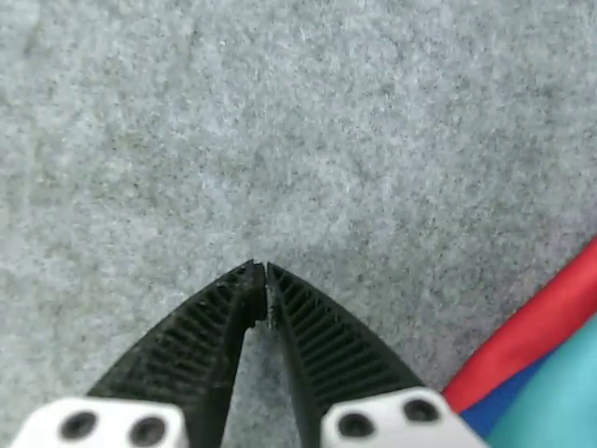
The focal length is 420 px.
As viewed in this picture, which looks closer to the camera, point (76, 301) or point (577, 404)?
point (577, 404)

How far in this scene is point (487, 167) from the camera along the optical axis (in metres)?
0.139

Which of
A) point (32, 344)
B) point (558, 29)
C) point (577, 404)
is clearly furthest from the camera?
point (558, 29)

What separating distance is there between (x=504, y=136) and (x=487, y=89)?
17 mm

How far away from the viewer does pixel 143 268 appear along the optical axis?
12.7 cm

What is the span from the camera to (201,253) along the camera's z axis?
5.09 inches

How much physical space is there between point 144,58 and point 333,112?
0.200 feet

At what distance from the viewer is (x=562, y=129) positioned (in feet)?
0.468

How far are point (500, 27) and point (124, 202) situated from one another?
13.5cm

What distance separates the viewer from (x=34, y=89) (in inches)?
5.02

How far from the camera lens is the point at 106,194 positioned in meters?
0.128

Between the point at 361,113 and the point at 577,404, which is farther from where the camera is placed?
the point at 361,113

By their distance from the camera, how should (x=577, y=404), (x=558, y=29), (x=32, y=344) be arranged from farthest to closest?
(x=558, y=29), (x=32, y=344), (x=577, y=404)

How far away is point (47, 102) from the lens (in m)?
0.128

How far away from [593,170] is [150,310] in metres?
0.151

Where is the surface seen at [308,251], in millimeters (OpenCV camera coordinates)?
(5, 10, 132)

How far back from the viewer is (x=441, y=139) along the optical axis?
0.138m

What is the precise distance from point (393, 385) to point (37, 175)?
11.4 cm

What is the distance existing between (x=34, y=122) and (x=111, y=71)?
27mm

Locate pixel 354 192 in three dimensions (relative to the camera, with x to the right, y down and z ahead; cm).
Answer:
(1.9, -0.8, 13.5)

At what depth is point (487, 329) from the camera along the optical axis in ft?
0.447

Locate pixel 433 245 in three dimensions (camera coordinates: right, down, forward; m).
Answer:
(0.045, 0.009, 0.136)
